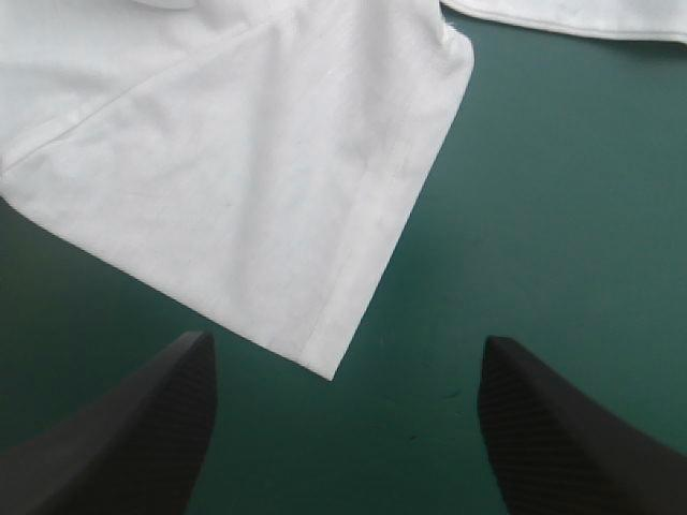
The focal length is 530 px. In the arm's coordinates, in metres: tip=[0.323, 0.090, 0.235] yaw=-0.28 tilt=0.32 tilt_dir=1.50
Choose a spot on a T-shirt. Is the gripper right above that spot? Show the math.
T-shirt: at (248, 161)
Where the gripper would land: (364, 281)
Gap right in the picture ≈ -0.061 m
Gap up in the picture ≈ 0.060 m
Picture right, in the arm's axes = (cos(yaw), sin(yaw)) = (cos(-0.28), sin(-0.28)) = (0.961, -0.276)
Picture up, in the arm's axes = (-sin(yaw), cos(yaw)) = (0.276, 0.961)
Move = gap right × picture right + gap up × picture up = -0.061 × (0.961, -0.276) + 0.060 × (0.276, 0.961) = (-0.042, 0.074) m
Target = tip + move = (0.323, 0.090) + (-0.042, 0.074) = (0.281, 0.164) m
Distance to move = √((-0.042)² + 0.074²) = 0.085 m
Lined up (within 0.02 m)? 0.085 ≥ 0.02, so no
